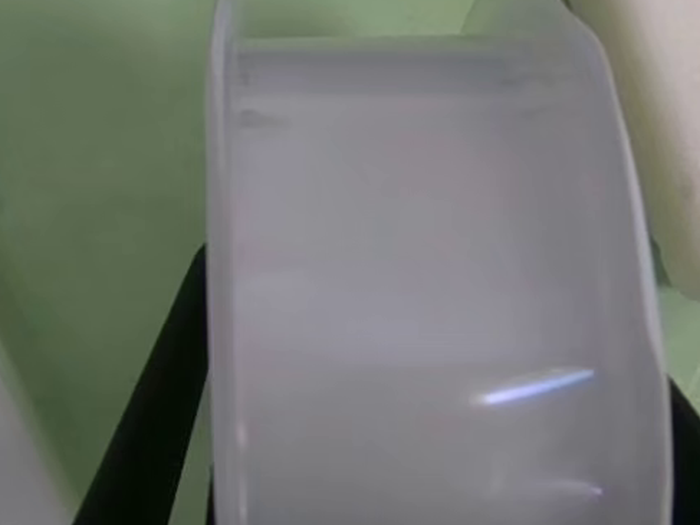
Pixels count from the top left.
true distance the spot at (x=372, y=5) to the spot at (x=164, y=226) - 2.2 inches.
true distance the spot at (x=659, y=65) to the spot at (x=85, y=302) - 4.2 inches.
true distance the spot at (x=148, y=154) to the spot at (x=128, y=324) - 1.3 inches.
